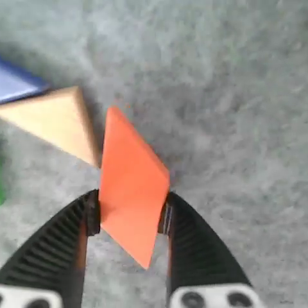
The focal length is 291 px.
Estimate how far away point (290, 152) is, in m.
0.122
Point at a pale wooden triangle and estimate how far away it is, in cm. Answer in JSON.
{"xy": [54, 122], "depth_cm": 11.3}
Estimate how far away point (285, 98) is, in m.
0.112
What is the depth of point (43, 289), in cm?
7.7
